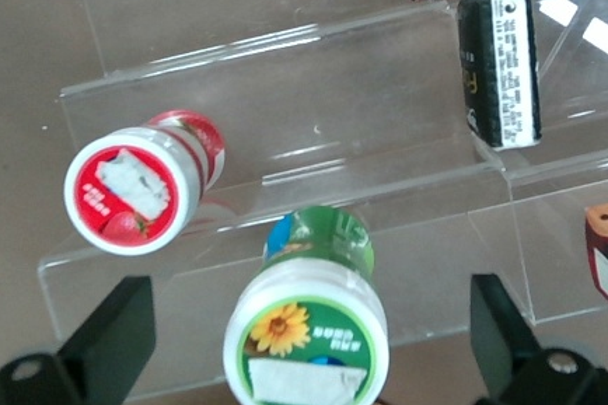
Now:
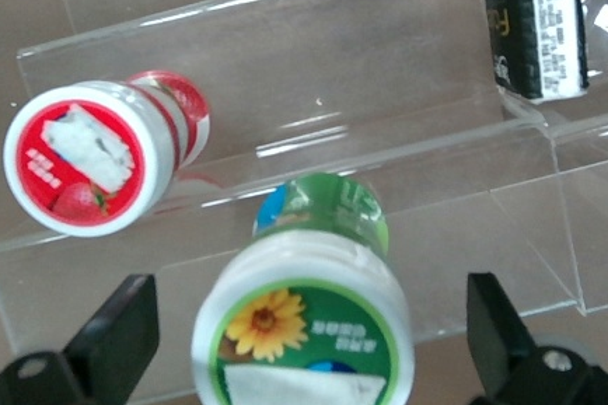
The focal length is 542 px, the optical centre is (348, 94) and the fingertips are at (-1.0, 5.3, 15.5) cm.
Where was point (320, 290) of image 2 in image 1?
[320, 304]
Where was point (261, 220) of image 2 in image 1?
[271, 245]
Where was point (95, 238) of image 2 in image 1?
[136, 256]
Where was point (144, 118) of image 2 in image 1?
[179, 160]
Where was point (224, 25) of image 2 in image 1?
[238, 72]
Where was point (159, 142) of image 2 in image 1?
[189, 179]
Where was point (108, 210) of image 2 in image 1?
[147, 234]
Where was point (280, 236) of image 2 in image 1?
[289, 262]
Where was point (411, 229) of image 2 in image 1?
[392, 251]
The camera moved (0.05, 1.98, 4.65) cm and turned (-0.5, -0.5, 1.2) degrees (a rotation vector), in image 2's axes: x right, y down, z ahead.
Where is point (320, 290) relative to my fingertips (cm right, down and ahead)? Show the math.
In image 1: (320, 304)
Lens distortion: small
Corrected for the turn = (320, 304) rotated by (0.5, 0.5, -1.2) degrees = (329, 299)
Disparity in x = 329 − 320 = 9 px, too small to triangulate
Depth ≈ 12.6 cm
Right of the camera = (x − centre x) × depth / focal length = (320 − 348) × 12.6 / 542 = -0.7 cm
Down from the camera = (y − centre y) × depth / focal length = (290 − 94) × 12.6 / 542 = 4.6 cm
Offset = (right, down, depth) − fingertips = (-0.7, 4.6, 12.6) − (-1.0, 5.3, 15.5) = (0.3, -0.7, -2.9) cm
Would closing now pinch that exact spot? maybe
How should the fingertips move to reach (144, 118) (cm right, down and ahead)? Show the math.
In image 1: (179, 160)
Lens distortion: small
Corrected for the turn = (179, 160) rotated by (0.5, 0.5, -1.2) degrees = (186, 158)
Disparity in x = 186 − 144 = 42 px
Pixels from centre = 186 − 348 = -162 px
Depth = (focal length × move right − pixels from centre × move ahead) / disparity = (542 × 0.05 − (-162) × 4.65) / 42 = (27.1 − (-753.3)) / 42 = 780.4 / 42 = 18.6 cm
Right of the camera = (x − centre x) × depth / focal length = (144 − 348) × 18.6 / 542 = -7.0 cm
Down from the camera = (y − centre y) × depth / focal length = (118 − 94) × 18.6 / 542 = 0.8 cm
Offset = (right, down, depth) − fingertips = (-7.0, 0.8, 18.6) − (-1.0, 5.3, 15.5) = (-6.0, -4.5, 3.1) cm
Would closing now pinch that exact spot? no
